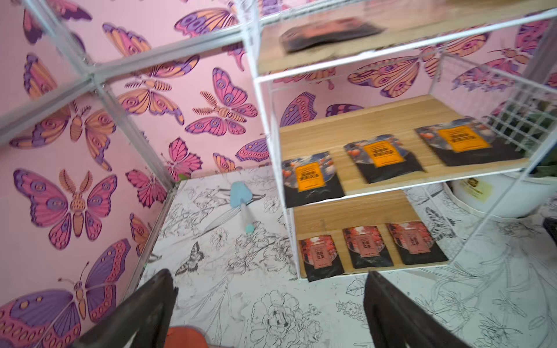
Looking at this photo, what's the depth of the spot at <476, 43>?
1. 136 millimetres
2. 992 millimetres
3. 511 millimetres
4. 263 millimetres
3
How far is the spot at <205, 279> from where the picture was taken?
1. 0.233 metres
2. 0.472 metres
2
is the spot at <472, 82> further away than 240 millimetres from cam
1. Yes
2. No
1
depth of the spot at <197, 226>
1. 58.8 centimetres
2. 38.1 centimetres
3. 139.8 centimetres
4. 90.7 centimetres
1
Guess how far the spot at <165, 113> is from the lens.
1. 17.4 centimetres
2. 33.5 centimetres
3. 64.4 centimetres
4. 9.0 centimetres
3
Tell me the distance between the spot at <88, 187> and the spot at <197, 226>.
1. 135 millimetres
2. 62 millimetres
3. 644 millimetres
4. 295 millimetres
4
